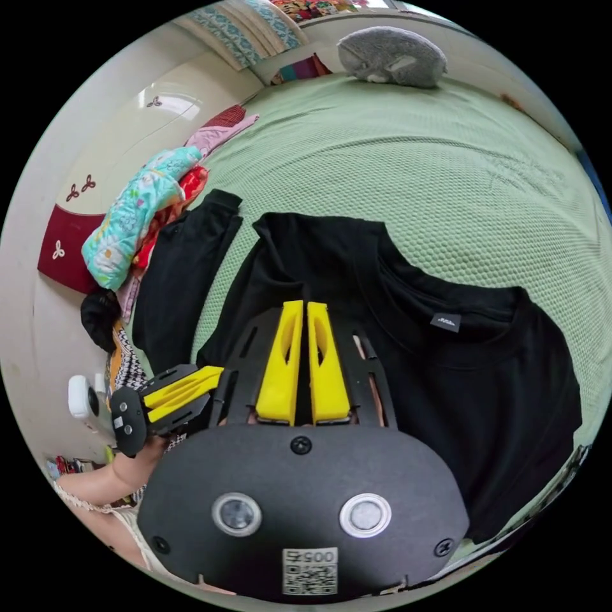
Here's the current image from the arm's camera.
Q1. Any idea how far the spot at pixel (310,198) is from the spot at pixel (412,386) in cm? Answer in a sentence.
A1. The segment joining the spot at pixel (310,198) and the spot at pixel (412,386) has a length of 26.5 centimeters.

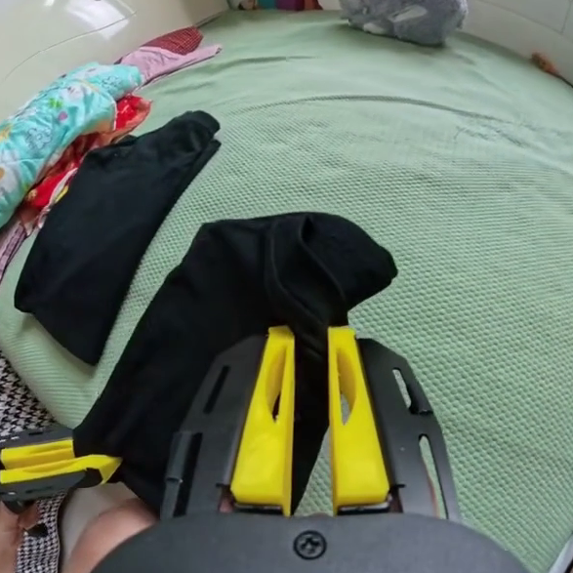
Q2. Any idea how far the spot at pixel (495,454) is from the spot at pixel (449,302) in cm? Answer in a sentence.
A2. The segment joining the spot at pixel (495,454) and the spot at pixel (449,302) has a length of 16.7 centimeters.

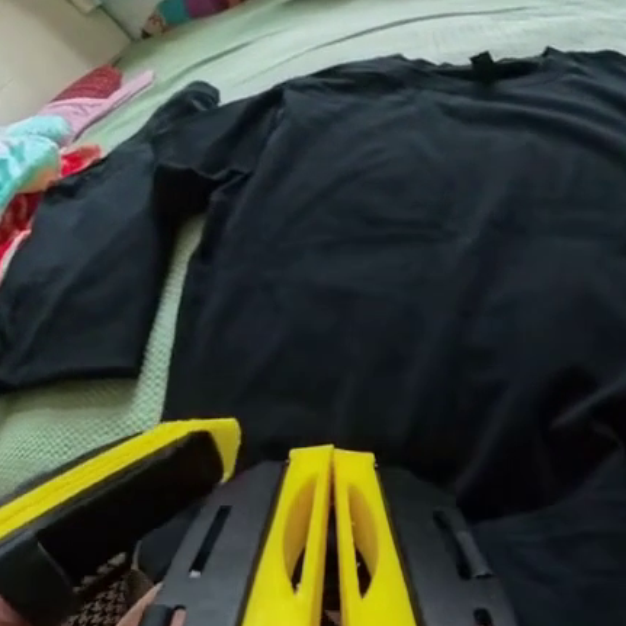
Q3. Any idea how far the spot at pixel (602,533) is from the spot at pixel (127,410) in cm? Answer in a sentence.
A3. The segment joining the spot at pixel (602,533) and the spot at pixel (127,410) has a length of 35.0 centimeters.

